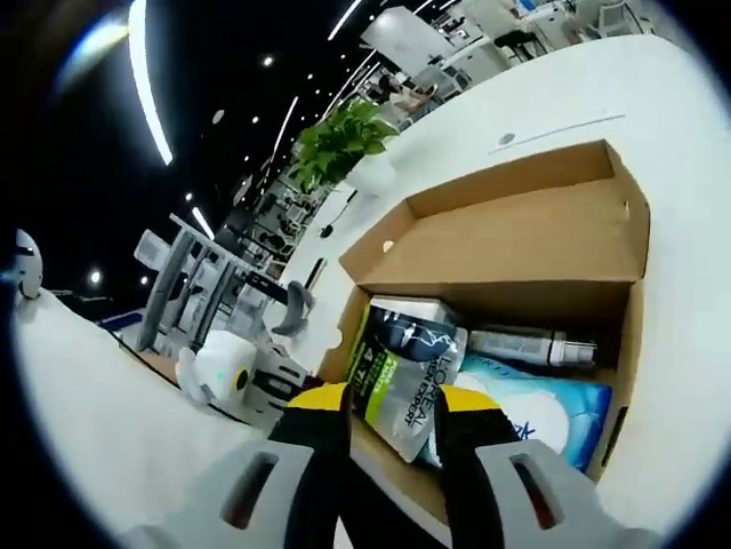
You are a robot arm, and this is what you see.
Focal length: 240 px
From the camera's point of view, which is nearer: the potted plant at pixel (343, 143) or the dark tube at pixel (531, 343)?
The dark tube, I think.

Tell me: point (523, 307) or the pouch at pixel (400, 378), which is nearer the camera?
Looks like point (523, 307).

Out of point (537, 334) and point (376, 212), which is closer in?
Point (537, 334) is closest.

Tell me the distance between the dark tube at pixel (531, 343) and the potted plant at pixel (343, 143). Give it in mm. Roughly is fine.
That's roughly 668 mm.

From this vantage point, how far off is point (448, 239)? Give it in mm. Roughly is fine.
242 mm or so.

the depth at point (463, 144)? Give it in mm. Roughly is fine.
Estimated at 483 mm.

